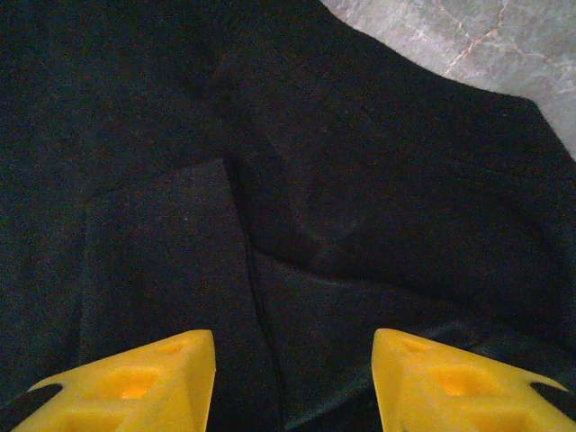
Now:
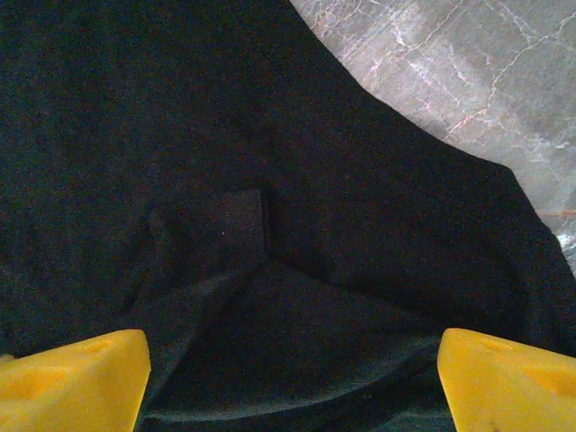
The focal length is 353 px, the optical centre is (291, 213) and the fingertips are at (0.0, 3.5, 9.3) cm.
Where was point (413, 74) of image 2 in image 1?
out of view
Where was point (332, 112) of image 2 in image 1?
[299, 51]
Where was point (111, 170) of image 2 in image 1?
[43, 156]
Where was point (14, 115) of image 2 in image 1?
out of view
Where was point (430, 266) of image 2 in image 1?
[436, 239]
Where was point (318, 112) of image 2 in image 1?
[281, 52]
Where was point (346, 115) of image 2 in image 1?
[317, 54]
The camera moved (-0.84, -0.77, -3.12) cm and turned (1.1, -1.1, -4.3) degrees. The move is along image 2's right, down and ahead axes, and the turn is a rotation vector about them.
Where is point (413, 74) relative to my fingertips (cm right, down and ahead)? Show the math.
In image 1: out of view, so can't triangulate
Depth ≈ 14.0 cm
Right of the camera = (x - centre x) × depth / focal length = (413 - 291) × 14.0 / 353 = 4.8 cm
Down from the camera = (y - centre y) × depth / focal length = (74 - 213) × 14.0 / 353 = -5.5 cm
From the fingertips = (right, down, depth) - fingertips = (4.8, -5.5, 14.0) - (0.0, 3.5, 9.3) = (4.8, -9.0, 4.7) cm
Between the fingers? no
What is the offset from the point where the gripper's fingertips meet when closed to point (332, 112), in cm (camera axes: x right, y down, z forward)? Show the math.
In image 1: (299, 51)
Lens distortion: small
Corrected for the turn = (299, 51) rotated by (-1.1, 1.1, 4.3) degrees = (317, 60)
Disparity in y = 60 - 112 = -52 px
Pixels from centre = 60 - 213 = -153 px
Depth = (focal length × move down - pixels from centre × move ahead) / disparity = (353 × (-0.77) - (-153) × (-3.12)) / (-52) = (-271.81 - 477.36) / (-52) = -749.17 / (-52) = 14.4 cm
Right of the camera = (x - centre x) × depth / focal length = (332 - 291) × 14.4 / 353 = 1.7 cm
Down from the camera = (y - centre y) × depth / focal length = (112 - 213) × 14.4 / 353 = -4.1 cm
From the fingertips = (right, down, depth) - fingertips = (1.7, -4.1, 14.4) - (0.0, 3.5, 9.3) = (1.7, -7.6, 5.1) cm
Between the fingers? no
